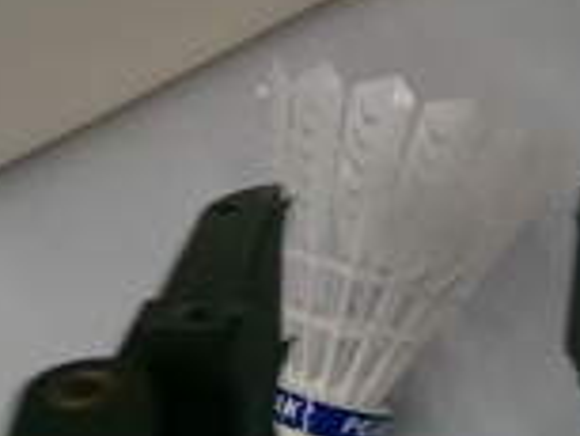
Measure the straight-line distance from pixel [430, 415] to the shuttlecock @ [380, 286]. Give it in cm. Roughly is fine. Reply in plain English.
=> In the real scene, pixel [430, 415] and the shuttlecock @ [380, 286] are separated by 3 centimetres, point to point.
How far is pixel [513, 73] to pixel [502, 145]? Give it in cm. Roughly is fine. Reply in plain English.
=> The straight-line distance between pixel [513, 73] and pixel [502, 145] is 5 centimetres.
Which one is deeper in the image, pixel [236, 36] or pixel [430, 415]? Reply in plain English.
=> Comparing how far pixel [430, 415] and pixel [236, 36] are from the camera, the farther is pixel [236, 36].
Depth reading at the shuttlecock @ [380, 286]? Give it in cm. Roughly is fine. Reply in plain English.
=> The shuttlecock @ [380, 286] is at a depth of 15 centimetres.
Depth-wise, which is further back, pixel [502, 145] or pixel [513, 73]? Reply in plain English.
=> Of the two, pixel [502, 145] and pixel [513, 73], the farther is pixel [513, 73].
